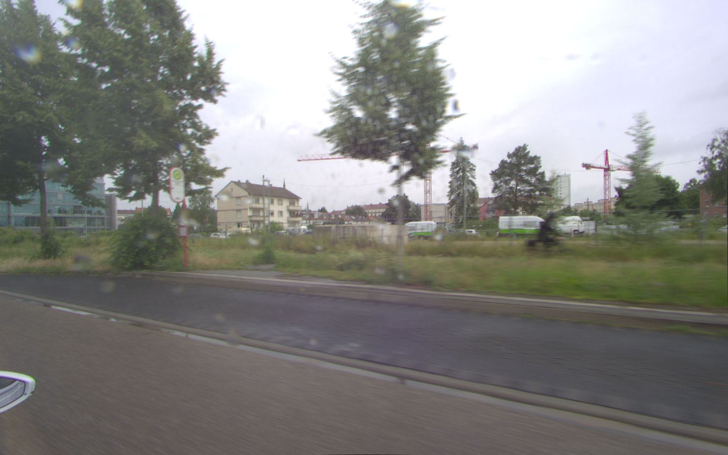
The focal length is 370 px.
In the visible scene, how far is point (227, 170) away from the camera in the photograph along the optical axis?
46.1ft

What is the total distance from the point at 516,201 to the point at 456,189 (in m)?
12.8

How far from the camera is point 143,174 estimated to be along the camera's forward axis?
600 inches

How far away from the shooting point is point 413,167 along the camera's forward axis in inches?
349

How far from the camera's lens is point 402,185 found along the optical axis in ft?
30.1

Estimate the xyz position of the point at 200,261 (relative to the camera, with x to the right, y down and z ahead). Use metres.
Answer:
(-6.10, 0.96, 13.86)

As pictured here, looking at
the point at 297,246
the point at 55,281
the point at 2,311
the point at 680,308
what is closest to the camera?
the point at 680,308

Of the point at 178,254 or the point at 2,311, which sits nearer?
the point at 2,311

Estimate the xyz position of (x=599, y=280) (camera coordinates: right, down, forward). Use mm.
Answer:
(4677, 880, 7419)

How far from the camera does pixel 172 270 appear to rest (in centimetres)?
1291

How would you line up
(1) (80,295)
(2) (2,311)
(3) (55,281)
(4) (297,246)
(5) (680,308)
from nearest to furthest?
(5) (680,308) → (2) (2,311) → (1) (80,295) → (3) (55,281) → (4) (297,246)

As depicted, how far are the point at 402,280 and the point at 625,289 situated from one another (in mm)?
4447

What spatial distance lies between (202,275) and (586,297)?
10075mm

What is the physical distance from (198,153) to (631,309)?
13829 millimetres

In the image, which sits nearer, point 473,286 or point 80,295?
point 473,286

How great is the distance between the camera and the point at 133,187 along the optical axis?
15.7m

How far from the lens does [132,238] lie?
42.3ft

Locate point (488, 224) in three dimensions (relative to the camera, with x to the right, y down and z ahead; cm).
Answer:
(2301, -179, 6898)

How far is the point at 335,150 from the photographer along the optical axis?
32.8 feet

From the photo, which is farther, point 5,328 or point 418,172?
point 418,172

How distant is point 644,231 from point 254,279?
1518cm

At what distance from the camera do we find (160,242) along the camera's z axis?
13.6 metres

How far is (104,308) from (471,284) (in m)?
7.89
